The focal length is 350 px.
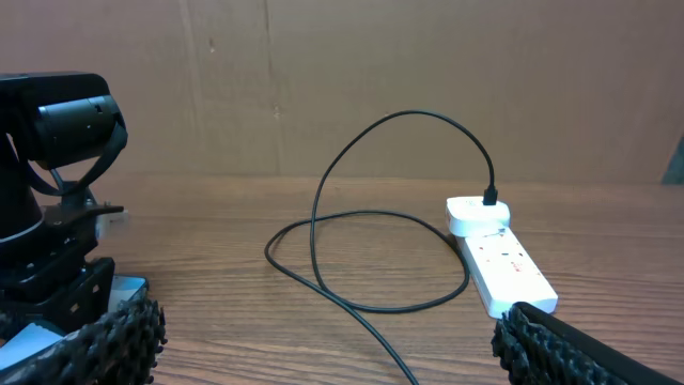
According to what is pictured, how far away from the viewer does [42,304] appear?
0.803 ft

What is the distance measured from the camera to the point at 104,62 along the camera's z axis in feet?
1.936

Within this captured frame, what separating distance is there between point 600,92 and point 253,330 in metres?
0.597

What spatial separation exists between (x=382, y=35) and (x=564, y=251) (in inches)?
15.37

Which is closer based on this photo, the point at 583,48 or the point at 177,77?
the point at 583,48

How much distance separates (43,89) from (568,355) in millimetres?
324

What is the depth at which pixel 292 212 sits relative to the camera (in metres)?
0.520

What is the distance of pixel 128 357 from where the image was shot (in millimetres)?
79

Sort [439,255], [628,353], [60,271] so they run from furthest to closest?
[439,255] → [628,353] → [60,271]

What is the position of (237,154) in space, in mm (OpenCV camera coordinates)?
(-186, -67, 637)

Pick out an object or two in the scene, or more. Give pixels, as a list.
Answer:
- cable [320, 224]

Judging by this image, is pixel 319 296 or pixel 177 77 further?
pixel 177 77

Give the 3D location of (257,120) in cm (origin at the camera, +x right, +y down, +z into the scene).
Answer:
(-14.3, -12.3, 60.6)

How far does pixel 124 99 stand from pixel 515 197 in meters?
0.688

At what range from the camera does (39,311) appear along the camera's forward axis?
0.800ft

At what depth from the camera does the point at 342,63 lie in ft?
1.815

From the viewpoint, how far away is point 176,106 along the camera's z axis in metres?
0.610

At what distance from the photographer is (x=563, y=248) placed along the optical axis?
1.378 ft
